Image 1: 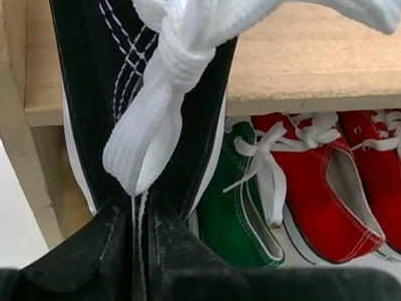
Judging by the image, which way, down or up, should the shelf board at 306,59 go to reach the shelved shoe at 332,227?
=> Down.
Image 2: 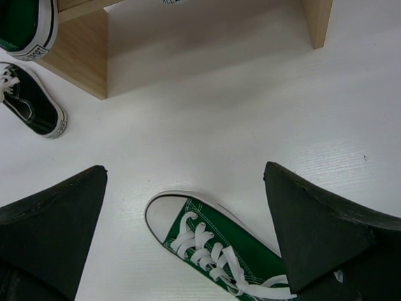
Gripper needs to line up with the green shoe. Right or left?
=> Left.
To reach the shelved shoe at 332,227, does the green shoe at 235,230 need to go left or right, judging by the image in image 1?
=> Right.
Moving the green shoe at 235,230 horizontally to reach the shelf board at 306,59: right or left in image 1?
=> Right.
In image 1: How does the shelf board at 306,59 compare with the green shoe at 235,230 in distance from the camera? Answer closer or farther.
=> Closer.
